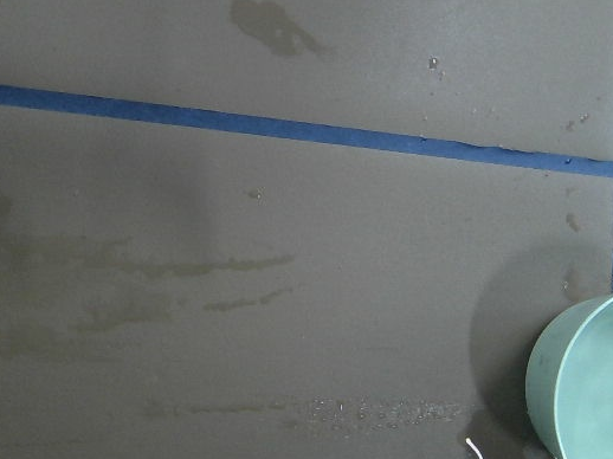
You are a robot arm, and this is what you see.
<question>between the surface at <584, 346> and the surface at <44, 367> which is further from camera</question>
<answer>The surface at <584, 346></answer>
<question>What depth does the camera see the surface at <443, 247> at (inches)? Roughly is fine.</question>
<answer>12 inches</answer>
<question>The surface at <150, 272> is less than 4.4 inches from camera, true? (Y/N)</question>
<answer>N</answer>
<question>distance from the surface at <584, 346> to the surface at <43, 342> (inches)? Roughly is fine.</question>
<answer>11 inches</answer>
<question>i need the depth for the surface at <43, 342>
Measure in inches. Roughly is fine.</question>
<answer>10 inches</answer>
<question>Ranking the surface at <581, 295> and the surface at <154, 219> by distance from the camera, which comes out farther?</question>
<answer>The surface at <581, 295></answer>
